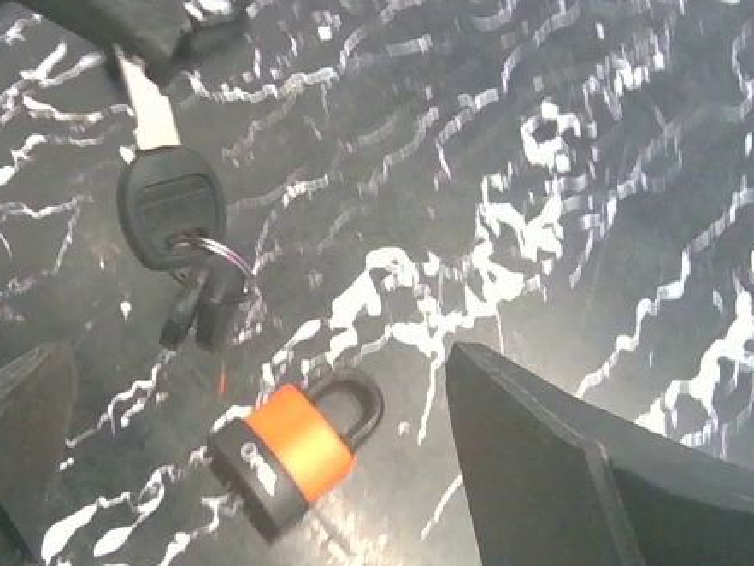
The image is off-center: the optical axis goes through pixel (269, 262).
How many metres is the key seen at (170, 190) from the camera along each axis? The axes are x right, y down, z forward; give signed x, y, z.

(-0.019, -0.014, 0.141)

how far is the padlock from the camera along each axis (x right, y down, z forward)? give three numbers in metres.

(0.004, 0.074, 0.283)

